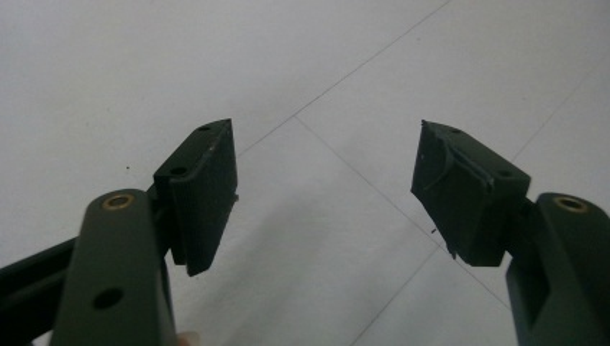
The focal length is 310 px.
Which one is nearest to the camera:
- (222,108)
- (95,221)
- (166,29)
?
(95,221)

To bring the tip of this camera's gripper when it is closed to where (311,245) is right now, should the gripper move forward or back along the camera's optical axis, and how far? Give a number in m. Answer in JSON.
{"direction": "forward", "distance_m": 0.026}

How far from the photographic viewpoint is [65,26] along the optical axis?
0.19 meters

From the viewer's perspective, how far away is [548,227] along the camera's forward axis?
0.06m

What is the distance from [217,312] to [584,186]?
6.89 inches

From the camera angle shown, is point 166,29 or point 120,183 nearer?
point 120,183

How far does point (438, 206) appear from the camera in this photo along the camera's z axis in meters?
0.10

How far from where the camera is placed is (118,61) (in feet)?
0.60

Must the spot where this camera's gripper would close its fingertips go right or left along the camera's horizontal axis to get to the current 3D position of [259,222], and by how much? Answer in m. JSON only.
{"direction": "left", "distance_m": 0.025}

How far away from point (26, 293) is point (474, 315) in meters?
0.14

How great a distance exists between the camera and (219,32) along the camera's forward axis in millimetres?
193

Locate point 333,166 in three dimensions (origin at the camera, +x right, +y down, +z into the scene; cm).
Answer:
(1.3, -0.3, 15.1)

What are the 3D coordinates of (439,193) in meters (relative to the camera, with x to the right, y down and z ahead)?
(0.041, 0.006, 0.096)

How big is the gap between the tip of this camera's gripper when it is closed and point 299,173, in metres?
0.04

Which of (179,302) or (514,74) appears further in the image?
(514,74)

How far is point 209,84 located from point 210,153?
100 mm

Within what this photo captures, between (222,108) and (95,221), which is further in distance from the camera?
(222,108)

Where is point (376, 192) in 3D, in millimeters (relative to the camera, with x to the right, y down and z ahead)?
(33, 9, 145)

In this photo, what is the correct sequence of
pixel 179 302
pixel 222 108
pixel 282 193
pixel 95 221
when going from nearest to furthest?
pixel 95 221
pixel 179 302
pixel 282 193
pixel 222 108

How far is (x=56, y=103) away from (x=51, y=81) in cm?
1.8

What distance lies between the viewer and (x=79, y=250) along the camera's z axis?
0.06 m

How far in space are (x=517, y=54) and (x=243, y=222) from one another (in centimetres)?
18.3

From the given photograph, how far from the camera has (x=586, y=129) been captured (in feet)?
0.53

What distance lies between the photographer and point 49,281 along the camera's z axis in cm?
6.5

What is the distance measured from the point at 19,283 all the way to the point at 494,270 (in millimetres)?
154

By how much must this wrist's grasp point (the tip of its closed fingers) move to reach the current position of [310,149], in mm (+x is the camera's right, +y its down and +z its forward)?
(-2, -7, 48)

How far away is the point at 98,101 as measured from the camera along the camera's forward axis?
16.8 cm
